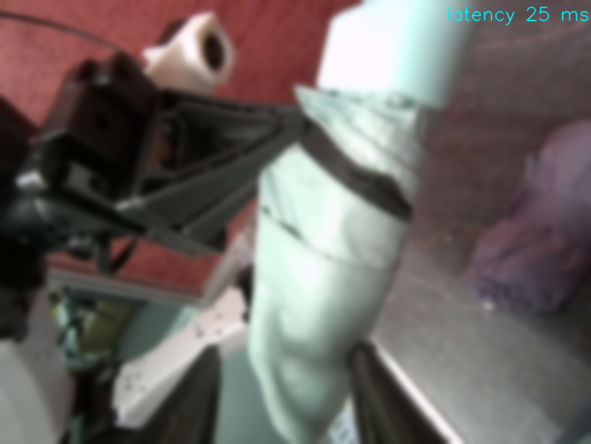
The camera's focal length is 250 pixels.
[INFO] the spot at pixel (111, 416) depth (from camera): 26.8 centimeters
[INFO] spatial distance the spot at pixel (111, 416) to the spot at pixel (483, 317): 41.7 centimeters
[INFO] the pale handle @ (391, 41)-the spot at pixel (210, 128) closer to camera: The pale handle @ (391, 41)
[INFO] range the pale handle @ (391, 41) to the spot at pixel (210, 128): 9.6 centimeters
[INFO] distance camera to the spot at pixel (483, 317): 27.6 centimeters
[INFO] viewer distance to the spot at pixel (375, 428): 7.6 centimeters
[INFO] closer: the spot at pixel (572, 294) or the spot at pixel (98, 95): The spot at pixel (98, 95)
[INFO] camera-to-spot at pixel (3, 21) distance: 30.2 centimeters
